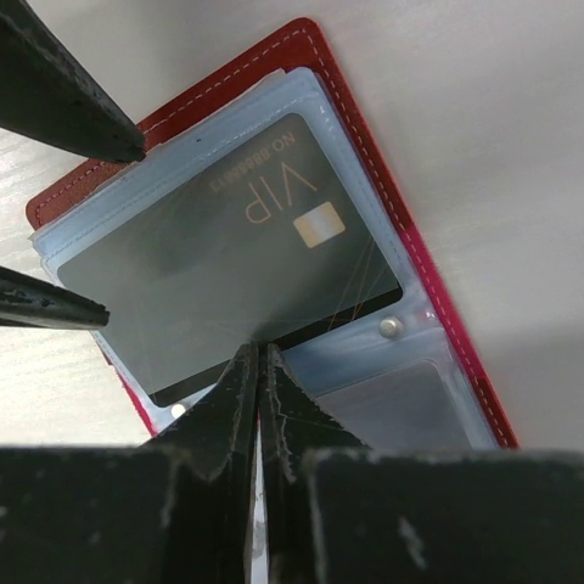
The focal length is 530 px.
<question>Which way, up or down in the image, would the black card have to slide to end up at the red card holder at (293, 49)? Answer in JSON.</question>
<answer>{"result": "up"}</answer>
<question>Would the fingertips end up short of the black card if the gripper moved forward exactly 2.8 centimetres? Answer in JSON.</question>
<answer>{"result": false}</answer>
